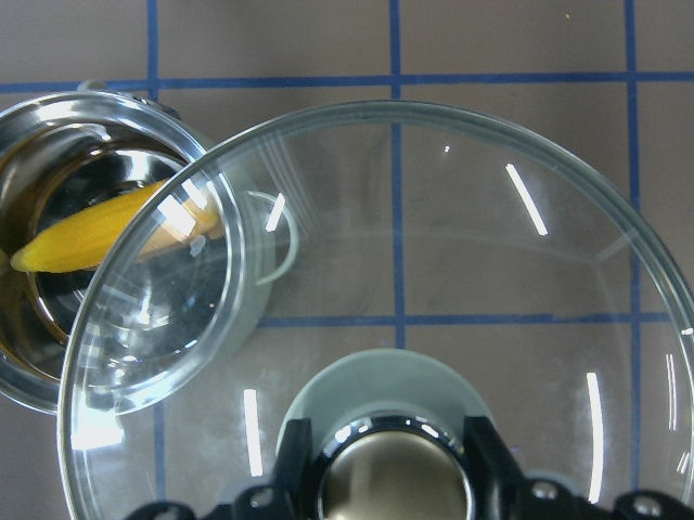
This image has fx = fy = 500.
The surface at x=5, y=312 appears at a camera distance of forty-three centimetres.
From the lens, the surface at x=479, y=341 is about fifty centimetres away.
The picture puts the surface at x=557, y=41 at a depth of forty-nine centimetres.
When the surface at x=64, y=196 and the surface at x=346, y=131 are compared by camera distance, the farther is the surface at x=64, y=196.
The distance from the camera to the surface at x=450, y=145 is twenty centimetres.
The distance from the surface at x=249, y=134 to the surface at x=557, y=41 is forty-one centimetres.
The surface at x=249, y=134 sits twenty centimetres from the camera.
